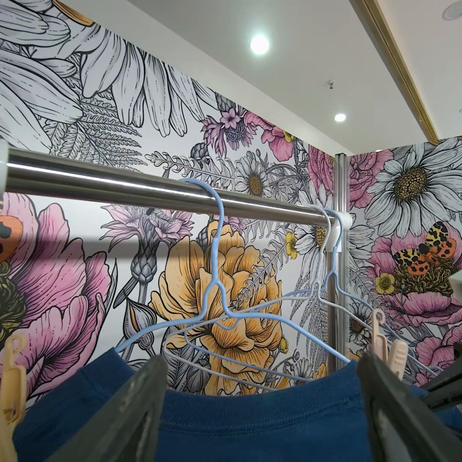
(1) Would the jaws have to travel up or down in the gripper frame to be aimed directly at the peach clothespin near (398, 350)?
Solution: down
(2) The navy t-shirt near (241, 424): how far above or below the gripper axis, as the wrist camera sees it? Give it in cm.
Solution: 12.3 centimetres down
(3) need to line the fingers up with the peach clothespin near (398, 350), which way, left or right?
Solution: right
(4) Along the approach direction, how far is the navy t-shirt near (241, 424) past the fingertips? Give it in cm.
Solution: about 4.6 centimetres
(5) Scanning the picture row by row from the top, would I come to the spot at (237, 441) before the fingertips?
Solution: no
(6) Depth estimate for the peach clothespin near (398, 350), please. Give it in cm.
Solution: about 21.1 centimetres
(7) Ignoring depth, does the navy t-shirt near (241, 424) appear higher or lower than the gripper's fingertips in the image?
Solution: lower
